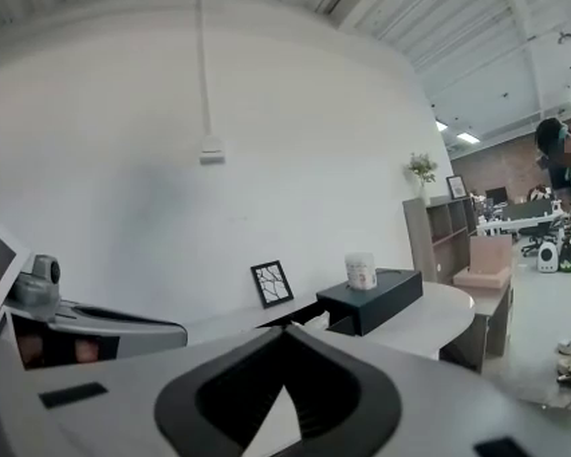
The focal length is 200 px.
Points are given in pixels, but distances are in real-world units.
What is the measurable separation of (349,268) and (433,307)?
0.220 meters

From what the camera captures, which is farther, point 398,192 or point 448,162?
point 448,162

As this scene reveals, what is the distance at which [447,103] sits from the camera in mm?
2505

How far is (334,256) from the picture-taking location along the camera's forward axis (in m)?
0.849

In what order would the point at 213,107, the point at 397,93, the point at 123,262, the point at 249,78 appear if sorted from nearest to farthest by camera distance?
the point at 123,262 → the point at 213,107 → the point at 249,78 → the point at 397,93

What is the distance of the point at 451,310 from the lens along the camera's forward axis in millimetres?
352

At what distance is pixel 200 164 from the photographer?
661 mm

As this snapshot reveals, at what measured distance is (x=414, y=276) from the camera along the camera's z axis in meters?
0.450

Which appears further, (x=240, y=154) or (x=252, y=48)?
(x=252, y=48)

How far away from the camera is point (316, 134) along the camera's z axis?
2.893ft

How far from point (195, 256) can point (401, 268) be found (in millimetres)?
1032

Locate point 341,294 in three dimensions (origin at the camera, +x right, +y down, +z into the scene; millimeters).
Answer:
(129, 153, 451)

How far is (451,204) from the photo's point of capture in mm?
1167

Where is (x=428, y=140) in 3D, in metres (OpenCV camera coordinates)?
(1.164, -0.712, 1.370)

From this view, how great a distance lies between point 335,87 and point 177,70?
822mm

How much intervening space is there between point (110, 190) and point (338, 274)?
3.008 ft

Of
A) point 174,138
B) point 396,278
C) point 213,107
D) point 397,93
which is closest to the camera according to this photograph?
point 396,278

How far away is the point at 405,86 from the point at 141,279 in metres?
2.194

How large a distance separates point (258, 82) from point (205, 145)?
0.434 metres

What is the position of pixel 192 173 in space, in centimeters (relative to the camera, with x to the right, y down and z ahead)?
(-32.2, -18.9, 64.8)

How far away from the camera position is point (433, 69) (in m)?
1.793

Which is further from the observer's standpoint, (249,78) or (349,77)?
(349,77)

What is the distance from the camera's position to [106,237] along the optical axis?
20.36 inches
